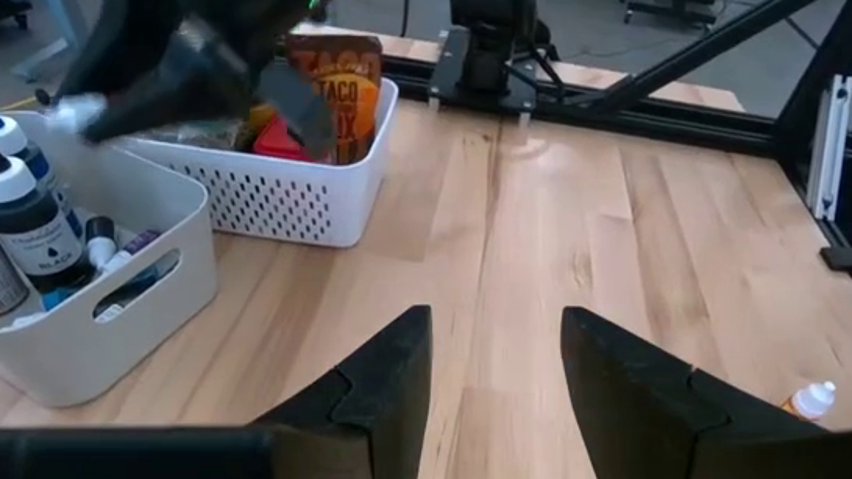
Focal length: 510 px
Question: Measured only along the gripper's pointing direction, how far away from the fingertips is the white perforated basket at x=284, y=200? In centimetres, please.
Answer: 26.0 centimetres

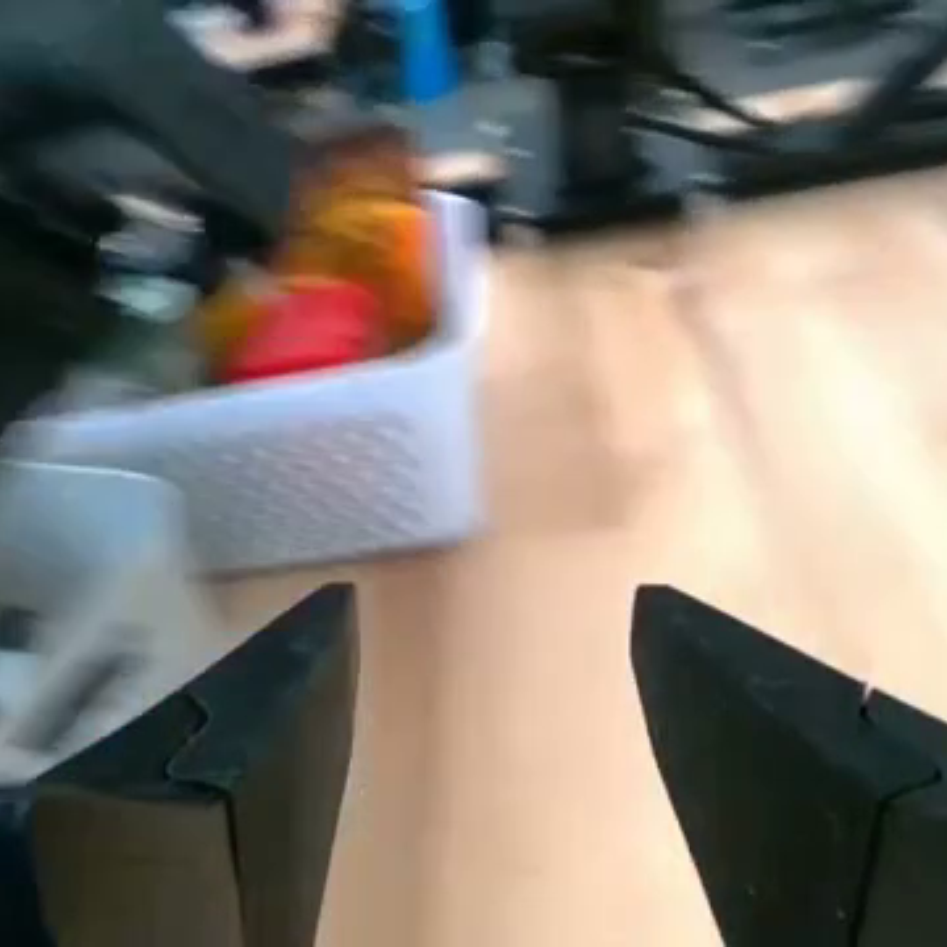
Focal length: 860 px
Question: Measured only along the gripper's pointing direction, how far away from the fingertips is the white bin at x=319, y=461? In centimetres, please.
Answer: 18.0 centimetres

